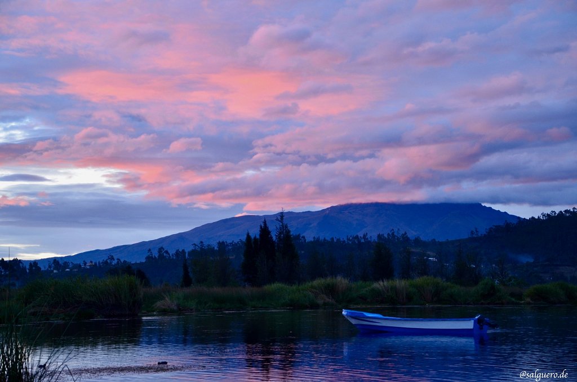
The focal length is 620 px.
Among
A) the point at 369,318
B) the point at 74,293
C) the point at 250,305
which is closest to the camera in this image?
the point at 369,318

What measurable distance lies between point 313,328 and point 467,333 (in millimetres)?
7598

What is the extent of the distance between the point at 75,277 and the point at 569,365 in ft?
110

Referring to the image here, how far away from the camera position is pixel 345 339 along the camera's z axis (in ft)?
87.1

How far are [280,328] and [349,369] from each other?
1255 cm

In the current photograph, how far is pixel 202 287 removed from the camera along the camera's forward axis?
49.2 m

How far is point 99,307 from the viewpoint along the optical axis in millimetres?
41250

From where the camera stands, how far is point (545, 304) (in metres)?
51.0

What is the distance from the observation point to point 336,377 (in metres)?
17.1

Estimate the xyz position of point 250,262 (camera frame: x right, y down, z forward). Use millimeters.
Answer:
(-4524, 8478, 74125)

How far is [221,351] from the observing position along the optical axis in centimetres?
2295

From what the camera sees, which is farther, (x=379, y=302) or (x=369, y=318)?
(x=379, y=302)

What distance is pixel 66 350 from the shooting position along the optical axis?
24.1 metres

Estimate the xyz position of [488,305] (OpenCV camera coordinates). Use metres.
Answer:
(15.94, 9.15, 49.72)

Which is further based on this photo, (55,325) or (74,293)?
(74,293)

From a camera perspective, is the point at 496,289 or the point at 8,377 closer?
the point at 8,377

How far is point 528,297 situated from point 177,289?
1164 inches

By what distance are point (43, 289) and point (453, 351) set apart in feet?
90.9

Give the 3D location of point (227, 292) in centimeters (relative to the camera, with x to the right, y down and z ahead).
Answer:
(-471, 791, 4844)

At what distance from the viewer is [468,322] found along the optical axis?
26859 millimetres

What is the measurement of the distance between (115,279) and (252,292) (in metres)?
12.4

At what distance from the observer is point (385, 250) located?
73500 millimetres

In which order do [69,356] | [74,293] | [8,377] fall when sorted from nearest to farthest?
[8,377] → [69,356] → [74,293]
